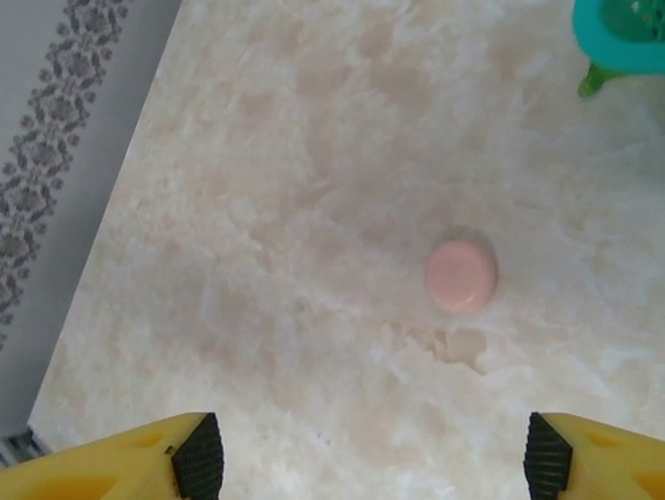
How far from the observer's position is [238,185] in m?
0.54

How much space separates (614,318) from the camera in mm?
297

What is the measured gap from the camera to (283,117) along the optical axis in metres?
0.52

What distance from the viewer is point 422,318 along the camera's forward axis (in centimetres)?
37.5

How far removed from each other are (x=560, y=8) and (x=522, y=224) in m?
0.16

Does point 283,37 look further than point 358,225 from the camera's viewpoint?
Yes

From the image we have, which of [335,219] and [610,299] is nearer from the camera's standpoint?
[610,299]

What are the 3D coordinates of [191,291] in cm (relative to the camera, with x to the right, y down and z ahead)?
(-14.0, 4.2, 54.2)

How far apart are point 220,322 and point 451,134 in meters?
0.27

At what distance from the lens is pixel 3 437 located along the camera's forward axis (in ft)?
2.37

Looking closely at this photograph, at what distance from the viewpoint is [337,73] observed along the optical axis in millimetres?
486

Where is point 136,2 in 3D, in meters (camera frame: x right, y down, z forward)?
(-0.260, -0.330, 0.713)

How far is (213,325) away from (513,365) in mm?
292

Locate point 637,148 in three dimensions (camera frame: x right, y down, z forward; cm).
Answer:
(18.7, -6.2, 30.9)

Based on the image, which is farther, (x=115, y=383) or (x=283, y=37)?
(x=115, y=383)

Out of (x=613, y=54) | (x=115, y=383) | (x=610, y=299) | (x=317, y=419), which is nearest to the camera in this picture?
(x=613, y=54)

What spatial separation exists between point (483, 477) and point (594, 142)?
8.77 inches

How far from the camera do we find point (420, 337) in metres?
0.37

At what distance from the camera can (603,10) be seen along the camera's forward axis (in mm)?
235

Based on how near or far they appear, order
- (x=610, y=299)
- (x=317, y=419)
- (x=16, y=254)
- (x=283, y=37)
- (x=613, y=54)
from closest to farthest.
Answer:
(x=613, y=54) < (x=610, y=299) < (x=317, y=419) < (x=283, y=37) < (x=16, y=254)

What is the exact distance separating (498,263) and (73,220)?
588mm

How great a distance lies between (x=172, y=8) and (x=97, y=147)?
222mm

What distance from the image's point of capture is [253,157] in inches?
20.92
